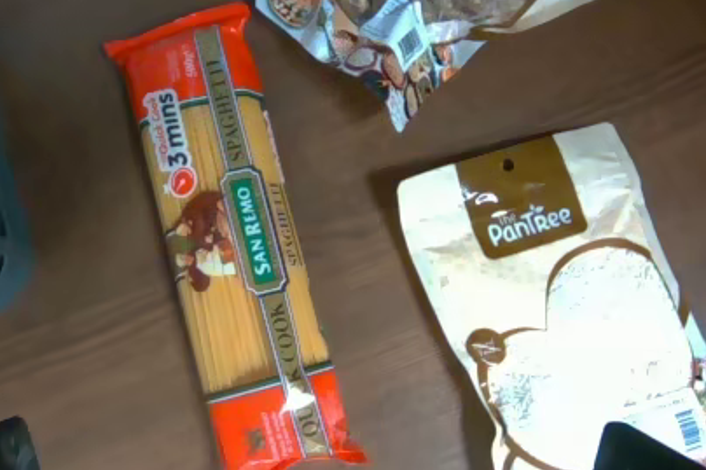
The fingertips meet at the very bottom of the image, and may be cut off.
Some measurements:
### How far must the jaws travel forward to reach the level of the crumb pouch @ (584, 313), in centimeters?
22.2 cm

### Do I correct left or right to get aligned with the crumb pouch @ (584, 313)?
Right

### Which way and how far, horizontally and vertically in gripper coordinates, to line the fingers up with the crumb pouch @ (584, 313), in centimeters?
Right 16.1 cm and down 11.1 cm

